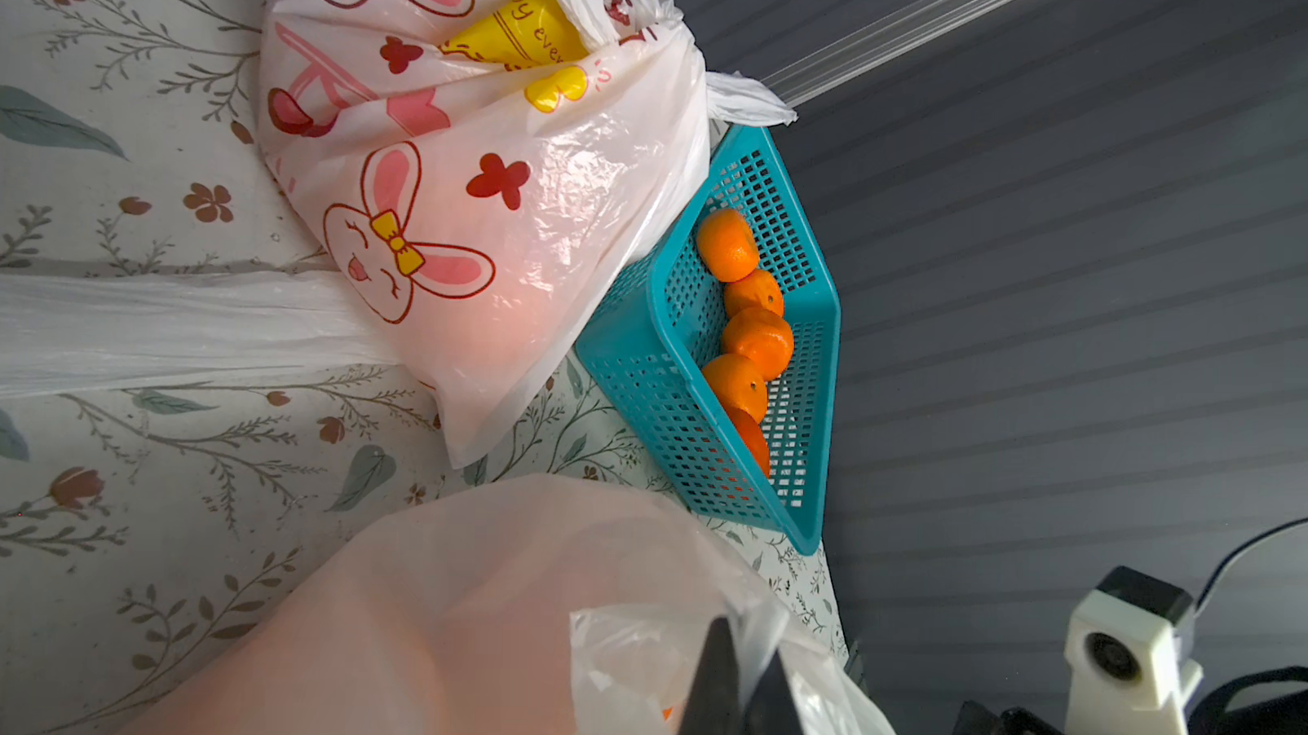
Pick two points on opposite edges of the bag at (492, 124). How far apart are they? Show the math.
Physical size: about 19.3 cm
Edges: (316, 235), (677, 10)
Size in pixels = sqrt((677 - 316)^2 + (235 - 10)^2) = 425 px
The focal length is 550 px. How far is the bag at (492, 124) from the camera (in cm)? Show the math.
Depth = focal length * physical size / size in pixels = 550 * 19.3 / 425 = 25.0 cm
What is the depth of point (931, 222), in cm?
70.8
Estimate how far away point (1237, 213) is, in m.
0.575
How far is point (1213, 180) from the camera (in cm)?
58.4
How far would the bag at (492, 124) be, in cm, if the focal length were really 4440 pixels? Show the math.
Depth = focal length * physical size / size in pixels = 4440 * 19.3 / 425 = 201.6 cm
